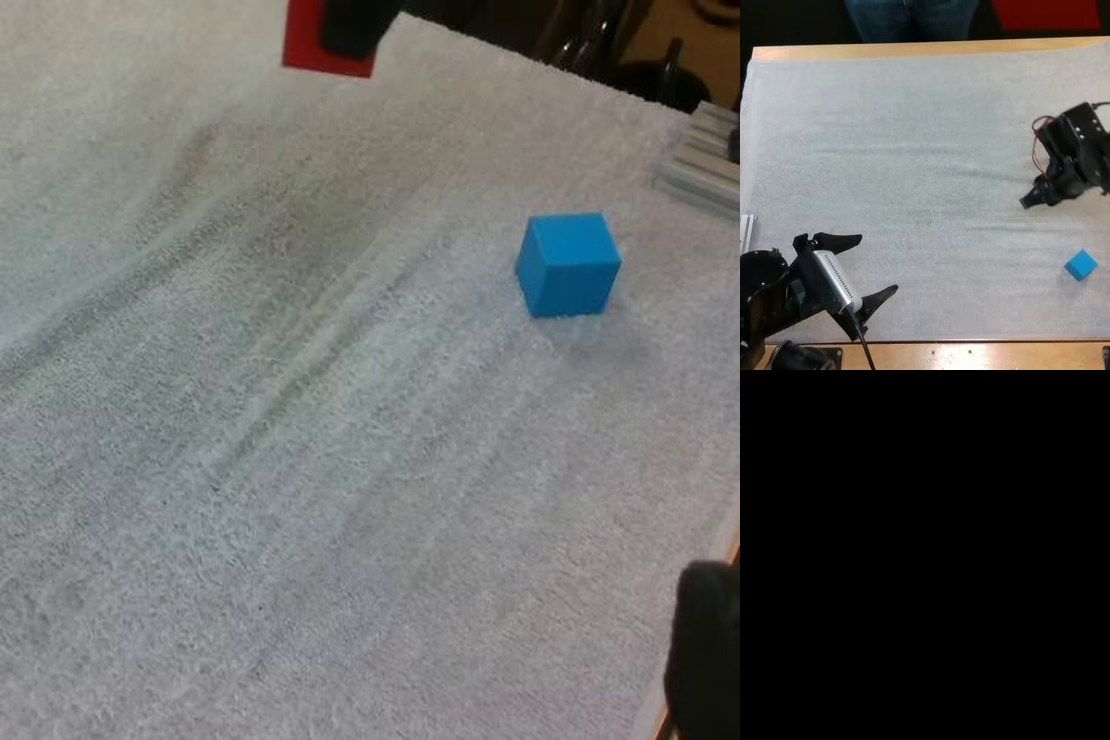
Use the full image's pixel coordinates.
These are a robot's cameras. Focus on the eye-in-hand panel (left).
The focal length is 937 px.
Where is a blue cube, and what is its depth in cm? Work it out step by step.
Location: (569, 262)
Endpoints: (517, 267), (620, 263)
Size in the image = sqrt((620 - 517)^2 + (267 - 263)^2) = 103 px
Actual size: about 5.4 cm
Depth = focal length * actual size / size in the image = 937 * 5.4 / 103 = 49.1 cm
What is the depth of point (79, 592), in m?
0.401
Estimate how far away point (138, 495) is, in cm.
43.0
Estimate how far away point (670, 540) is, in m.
0.415
